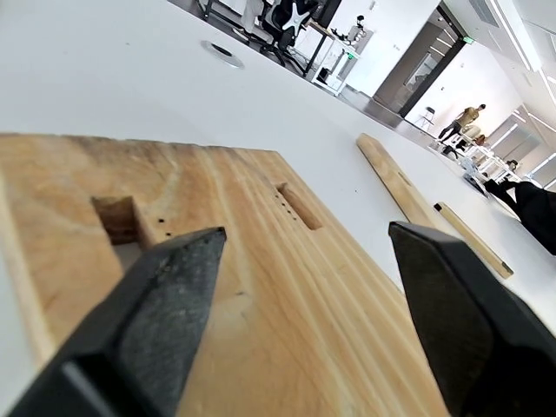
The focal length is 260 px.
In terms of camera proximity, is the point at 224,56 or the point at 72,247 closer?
the point at 72,247

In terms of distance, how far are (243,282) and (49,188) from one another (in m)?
0.077

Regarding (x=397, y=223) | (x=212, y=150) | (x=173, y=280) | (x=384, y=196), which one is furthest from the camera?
(x=384, y=196)

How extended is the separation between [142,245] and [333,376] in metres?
0.093

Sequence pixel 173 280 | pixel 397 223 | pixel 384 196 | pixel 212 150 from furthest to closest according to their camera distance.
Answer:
pixel 384 196, pixel 212 150, pixel 397 223, pixel 173 280

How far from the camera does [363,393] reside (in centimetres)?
10.4

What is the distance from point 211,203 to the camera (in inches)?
5.11

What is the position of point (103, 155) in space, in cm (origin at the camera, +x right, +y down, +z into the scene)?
(-8.1, -2.8, 11.4)

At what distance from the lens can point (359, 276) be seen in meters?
0.155

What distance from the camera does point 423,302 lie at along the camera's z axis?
73mm

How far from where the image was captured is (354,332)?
0.123 meters

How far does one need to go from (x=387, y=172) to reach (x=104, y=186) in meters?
0.345

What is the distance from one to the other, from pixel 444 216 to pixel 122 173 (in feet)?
1.365

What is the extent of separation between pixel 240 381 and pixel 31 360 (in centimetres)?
6.0

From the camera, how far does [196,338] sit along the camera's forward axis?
7.1 cm

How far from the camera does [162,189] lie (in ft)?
0.388

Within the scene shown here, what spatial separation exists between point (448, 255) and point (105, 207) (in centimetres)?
11.7

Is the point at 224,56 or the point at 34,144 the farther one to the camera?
the point at 224,56

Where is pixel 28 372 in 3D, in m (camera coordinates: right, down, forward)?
(-0.073, 0.042, 0.072)

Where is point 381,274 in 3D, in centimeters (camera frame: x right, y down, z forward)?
(5.9, 3.4, 17.1)

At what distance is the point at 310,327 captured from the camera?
112 mm

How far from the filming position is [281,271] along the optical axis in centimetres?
12.5

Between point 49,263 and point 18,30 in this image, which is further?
point 18,30
